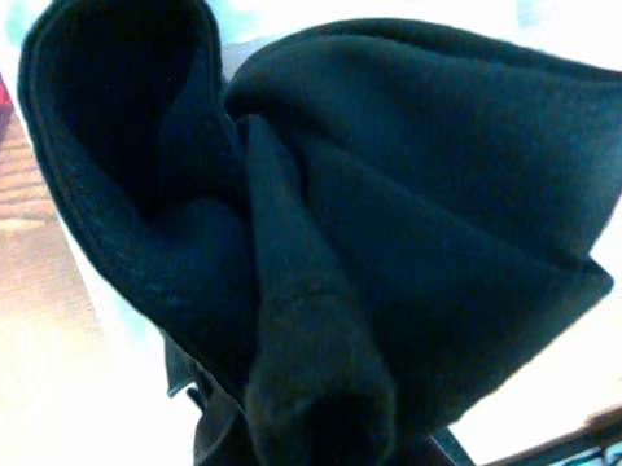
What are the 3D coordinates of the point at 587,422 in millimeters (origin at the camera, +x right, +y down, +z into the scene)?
(302, 207, 451)

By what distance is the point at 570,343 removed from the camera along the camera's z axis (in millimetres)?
434

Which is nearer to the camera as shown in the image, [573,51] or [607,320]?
[573,51]

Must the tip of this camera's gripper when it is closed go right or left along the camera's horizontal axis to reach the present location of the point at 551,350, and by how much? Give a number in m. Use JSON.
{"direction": "right", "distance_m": 0.250}

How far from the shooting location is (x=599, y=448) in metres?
0.446

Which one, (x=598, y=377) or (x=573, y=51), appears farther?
(x=598, y=377)

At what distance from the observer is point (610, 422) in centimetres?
45.5

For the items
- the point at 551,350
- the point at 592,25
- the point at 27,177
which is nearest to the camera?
the point at 27,177

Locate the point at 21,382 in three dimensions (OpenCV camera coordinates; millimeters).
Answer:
(-259, 134, 375)

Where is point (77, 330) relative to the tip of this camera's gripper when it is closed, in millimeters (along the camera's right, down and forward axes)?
(-209, 54, 280)

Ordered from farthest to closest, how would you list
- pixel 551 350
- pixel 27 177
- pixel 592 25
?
pixel 551 350 > pixel 592 25 > pixel 27 177

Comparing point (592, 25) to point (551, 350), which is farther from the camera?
point (551, 350)

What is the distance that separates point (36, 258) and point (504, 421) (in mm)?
481

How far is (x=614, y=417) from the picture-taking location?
1.491 ft

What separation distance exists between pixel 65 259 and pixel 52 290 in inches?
1.20

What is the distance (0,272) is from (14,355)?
0.075m

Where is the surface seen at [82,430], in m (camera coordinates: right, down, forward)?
(-0.212, 0.183, 0.388)

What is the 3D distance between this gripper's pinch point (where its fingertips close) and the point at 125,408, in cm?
36.6

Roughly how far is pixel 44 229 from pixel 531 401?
50.3cm

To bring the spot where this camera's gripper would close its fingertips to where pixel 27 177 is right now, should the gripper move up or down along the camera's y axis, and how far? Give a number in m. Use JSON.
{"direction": "up", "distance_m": 0.080}

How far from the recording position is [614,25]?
0.384m

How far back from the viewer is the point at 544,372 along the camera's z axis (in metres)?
0.436

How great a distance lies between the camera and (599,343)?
439 millimetres

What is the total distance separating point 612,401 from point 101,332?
1.743 feet

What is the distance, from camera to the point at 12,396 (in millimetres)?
376

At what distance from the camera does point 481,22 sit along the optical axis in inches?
14.33

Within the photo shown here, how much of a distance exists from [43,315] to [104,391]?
88mm
